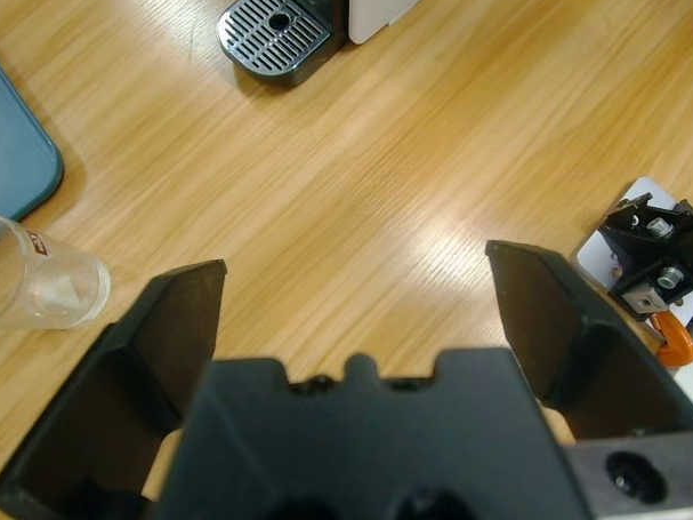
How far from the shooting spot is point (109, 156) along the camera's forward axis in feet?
1.006

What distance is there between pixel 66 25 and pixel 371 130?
12.23 inches

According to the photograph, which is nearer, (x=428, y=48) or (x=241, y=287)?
(x=241, y=287)

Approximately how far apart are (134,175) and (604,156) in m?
0.425

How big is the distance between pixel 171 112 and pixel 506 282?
327mm

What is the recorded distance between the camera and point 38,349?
0.884 feet

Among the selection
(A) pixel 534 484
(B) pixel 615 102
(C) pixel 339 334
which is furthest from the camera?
(B) pixel 615 102

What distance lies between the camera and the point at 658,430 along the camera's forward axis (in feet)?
0.188

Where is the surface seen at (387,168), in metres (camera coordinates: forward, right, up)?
(0.311, 0.037, 0.082)

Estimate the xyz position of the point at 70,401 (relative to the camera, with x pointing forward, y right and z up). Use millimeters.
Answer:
(62, -52, -27)

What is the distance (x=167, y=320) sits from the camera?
8.7 cm

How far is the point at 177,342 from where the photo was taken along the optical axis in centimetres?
9.1

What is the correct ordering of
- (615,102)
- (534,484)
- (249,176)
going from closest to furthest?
(534,484)
(249,176)
(615,102)

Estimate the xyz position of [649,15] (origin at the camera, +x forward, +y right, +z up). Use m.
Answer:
(0.354, 0.318, 0.258)

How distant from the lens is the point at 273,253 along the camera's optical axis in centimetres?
29.2

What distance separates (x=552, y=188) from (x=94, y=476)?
35.7cm

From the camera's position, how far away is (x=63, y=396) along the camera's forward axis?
6.2 cm

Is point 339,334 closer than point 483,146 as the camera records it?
Yes

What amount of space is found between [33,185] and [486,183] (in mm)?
395

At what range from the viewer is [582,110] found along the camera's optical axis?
0.327 metres

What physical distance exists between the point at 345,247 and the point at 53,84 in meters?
0.310

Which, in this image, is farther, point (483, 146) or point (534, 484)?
point (483, 146)

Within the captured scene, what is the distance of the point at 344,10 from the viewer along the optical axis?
29.5cm
